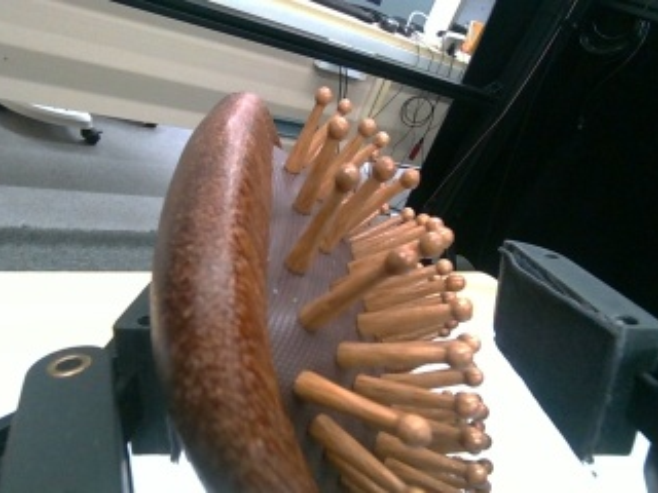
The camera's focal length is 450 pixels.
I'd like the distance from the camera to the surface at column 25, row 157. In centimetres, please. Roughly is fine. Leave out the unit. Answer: 144
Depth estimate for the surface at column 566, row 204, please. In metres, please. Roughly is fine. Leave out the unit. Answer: 1.34
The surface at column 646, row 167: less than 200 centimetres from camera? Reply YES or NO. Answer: YES
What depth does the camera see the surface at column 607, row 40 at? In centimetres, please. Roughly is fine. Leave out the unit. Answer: 118
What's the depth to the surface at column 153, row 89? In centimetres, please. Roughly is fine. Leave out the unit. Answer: 120
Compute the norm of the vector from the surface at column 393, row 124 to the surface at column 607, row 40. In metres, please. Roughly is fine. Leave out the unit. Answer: 0.65
